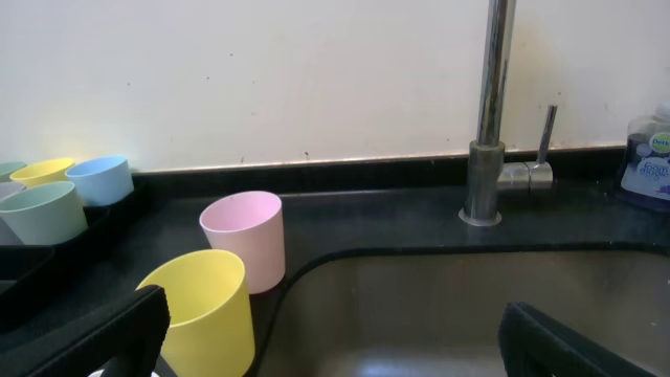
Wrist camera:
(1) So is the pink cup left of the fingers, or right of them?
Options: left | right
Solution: left
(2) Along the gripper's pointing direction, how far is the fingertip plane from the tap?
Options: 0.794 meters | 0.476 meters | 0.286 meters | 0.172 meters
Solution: 0.286 meters
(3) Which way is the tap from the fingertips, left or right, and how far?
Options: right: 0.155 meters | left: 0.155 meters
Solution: right: 0.155 meters
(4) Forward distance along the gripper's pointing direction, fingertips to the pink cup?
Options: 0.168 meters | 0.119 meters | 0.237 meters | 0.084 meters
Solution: 0.168 meters
